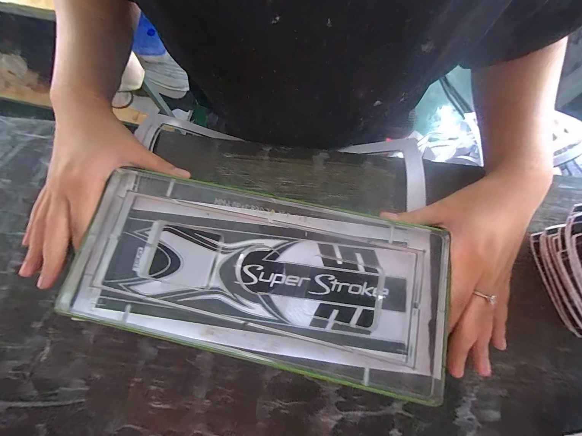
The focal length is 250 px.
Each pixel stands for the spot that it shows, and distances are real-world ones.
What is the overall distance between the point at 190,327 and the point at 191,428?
80 millimetres

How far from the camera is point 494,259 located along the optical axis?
19.9cm

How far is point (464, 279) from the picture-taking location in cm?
20.2

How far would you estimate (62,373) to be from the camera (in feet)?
0.712

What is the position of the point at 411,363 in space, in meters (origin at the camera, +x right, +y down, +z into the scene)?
(0.093, 0.113, 0.196)

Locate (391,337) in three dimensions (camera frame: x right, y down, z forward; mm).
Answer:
(86, 102, 216)

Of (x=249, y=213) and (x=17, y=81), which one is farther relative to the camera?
(x=17, y=81)

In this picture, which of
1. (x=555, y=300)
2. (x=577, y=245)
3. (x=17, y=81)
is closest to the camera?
(x=577, y=245)

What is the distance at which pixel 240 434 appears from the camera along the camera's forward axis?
0.672 ft

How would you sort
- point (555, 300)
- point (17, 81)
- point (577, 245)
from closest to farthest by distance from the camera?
point (577, 245), point (555, 300), point (17, 81)

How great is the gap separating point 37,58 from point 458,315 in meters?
2.026

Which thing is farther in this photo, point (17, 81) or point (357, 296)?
point (17, 81)

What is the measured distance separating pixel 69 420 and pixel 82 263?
127 millimetres

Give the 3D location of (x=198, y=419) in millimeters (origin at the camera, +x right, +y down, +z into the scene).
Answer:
(-76, 165, 207)

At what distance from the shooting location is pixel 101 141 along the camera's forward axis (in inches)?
9.11

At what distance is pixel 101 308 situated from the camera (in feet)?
0.718

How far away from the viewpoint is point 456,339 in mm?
201

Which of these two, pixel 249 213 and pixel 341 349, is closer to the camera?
pixel 341 349

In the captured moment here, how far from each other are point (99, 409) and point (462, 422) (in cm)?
29.9

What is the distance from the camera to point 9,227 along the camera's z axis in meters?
0.252

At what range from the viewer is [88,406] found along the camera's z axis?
211 mm

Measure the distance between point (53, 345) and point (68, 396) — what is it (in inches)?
1.78

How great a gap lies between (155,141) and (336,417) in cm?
31.5
